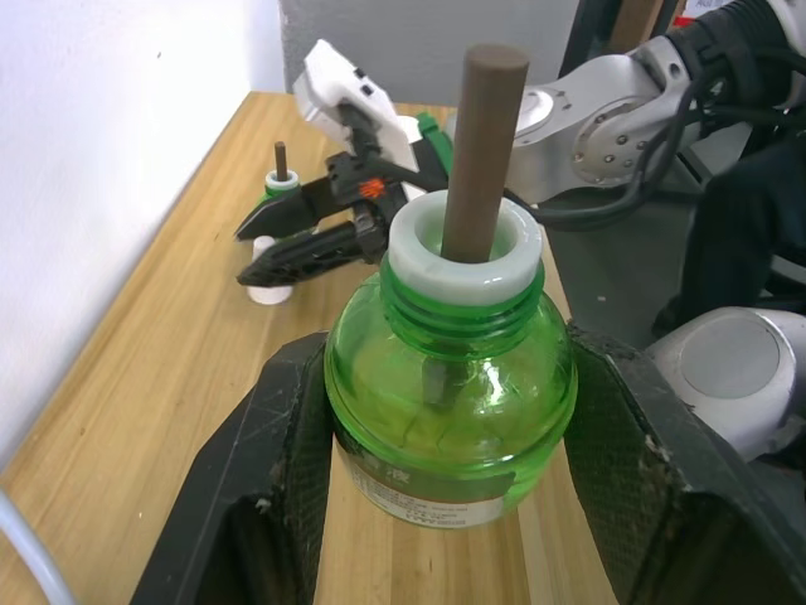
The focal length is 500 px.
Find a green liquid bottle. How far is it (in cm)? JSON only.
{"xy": [451, 371], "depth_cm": 7.1}
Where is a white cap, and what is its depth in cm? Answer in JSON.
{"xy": [278, 295], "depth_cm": 31.0}
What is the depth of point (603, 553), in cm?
7.4
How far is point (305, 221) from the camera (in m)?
0.315
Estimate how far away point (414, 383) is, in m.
0.072
